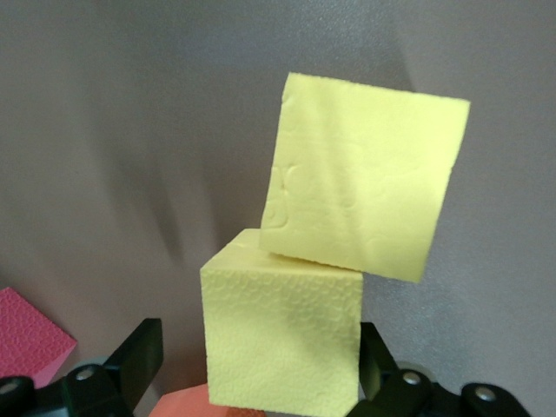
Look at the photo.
1. Is the yellow block on the left or right of the gripper as seen in the photo?
right
2. Compute the up-down displacement of the yellow block from the gripper's pointing axis in the gripper's frame. Report lengths in cm. A rough figure will do.
up by 2
3. How far off is the yellow block from whoever took this picture, in cm? A rough figure will do. Number only.
13
